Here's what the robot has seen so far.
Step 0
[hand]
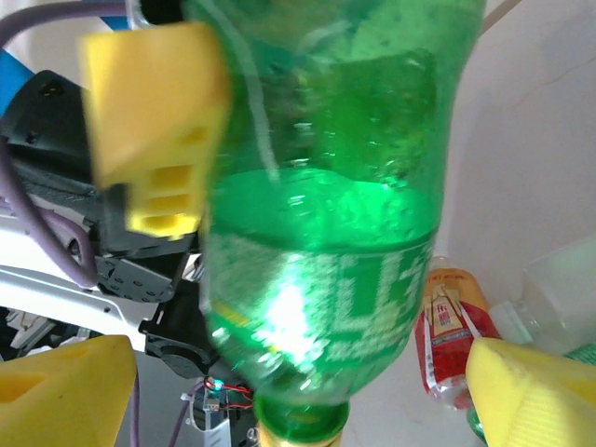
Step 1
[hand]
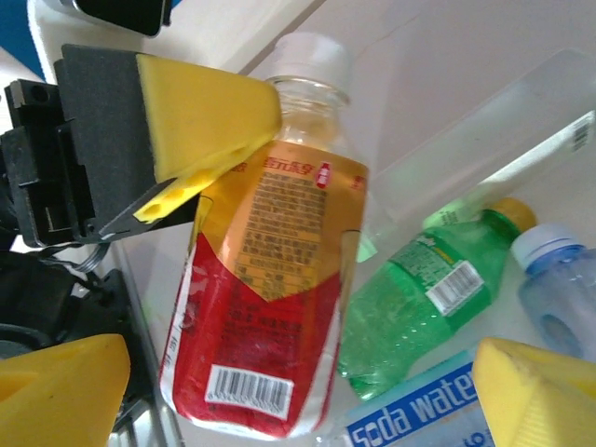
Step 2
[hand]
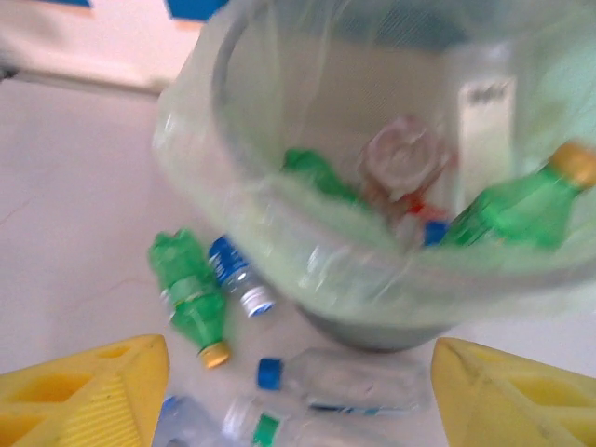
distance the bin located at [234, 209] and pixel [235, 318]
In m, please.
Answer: 0.283 m
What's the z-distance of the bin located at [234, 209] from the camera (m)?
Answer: 0.164 m
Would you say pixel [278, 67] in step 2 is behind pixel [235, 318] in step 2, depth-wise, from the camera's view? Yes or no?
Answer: no
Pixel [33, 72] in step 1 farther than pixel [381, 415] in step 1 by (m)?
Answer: 0.306 m
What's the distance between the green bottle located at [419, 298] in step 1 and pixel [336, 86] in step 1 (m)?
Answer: 0.135 m
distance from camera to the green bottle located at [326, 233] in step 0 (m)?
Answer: 0.065 m
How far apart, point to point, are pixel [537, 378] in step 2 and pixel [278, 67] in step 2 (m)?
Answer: 0.247 m
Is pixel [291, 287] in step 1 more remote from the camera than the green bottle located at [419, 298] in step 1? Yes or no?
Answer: no
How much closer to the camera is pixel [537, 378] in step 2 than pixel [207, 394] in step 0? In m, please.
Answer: 0.370 m
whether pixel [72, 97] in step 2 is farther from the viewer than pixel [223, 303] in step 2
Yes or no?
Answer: yes
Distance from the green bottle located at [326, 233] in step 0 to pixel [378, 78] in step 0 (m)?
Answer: 0.028 m
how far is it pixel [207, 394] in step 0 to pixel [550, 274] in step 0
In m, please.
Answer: 0.383 m
